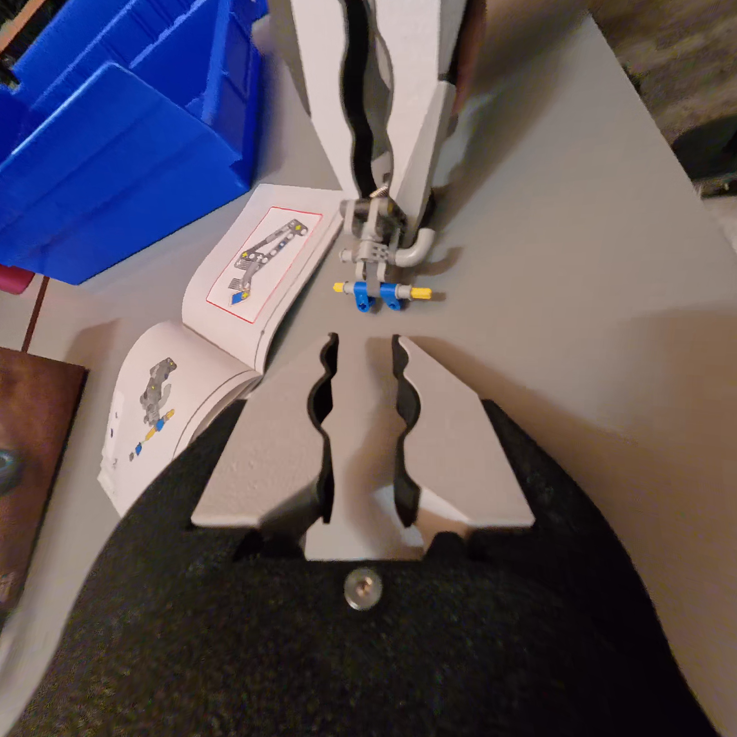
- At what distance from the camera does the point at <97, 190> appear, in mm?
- I'd estimate 246 mm.
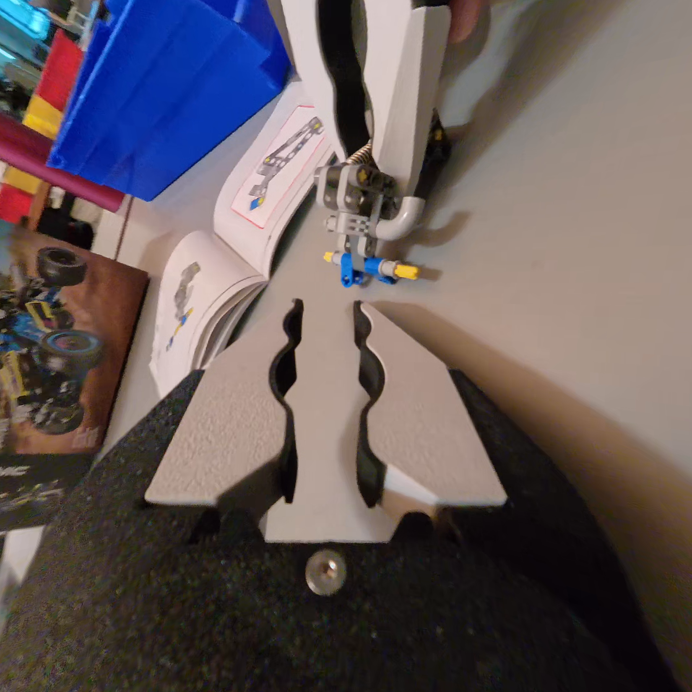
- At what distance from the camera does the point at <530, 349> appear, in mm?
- I'd estimate 114 mm.
